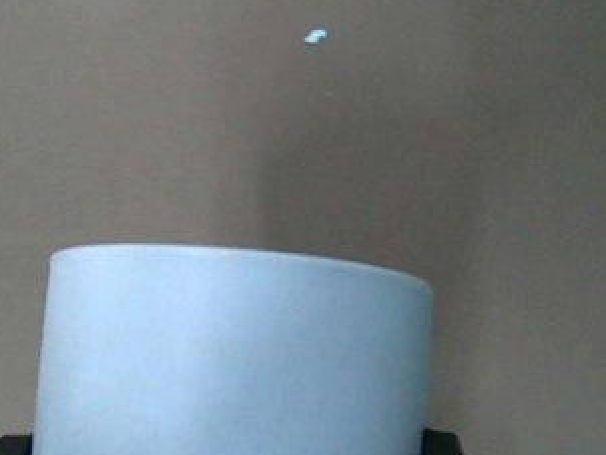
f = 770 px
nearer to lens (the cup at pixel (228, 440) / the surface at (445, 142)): cup at pixel (228, 440)
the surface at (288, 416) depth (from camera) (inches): 5
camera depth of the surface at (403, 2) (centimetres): 27
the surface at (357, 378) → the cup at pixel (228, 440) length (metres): 0.02
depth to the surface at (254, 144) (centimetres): 27
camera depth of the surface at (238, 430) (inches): 4
